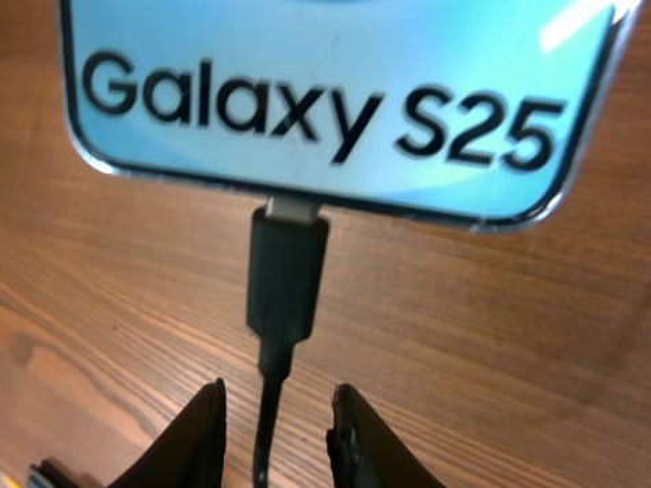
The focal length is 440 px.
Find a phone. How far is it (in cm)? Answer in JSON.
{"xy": [400, 107], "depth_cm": 5.5}
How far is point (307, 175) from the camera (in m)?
0.061
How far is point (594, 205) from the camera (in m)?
0.258
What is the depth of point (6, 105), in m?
0.581
